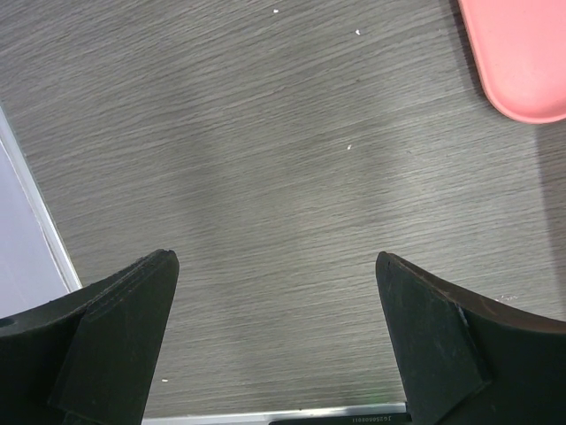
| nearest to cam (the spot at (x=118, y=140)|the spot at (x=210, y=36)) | The spot at (x=210, y=36). |
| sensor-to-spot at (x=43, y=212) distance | 313 mm. |
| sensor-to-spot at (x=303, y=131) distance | 244 mm. |
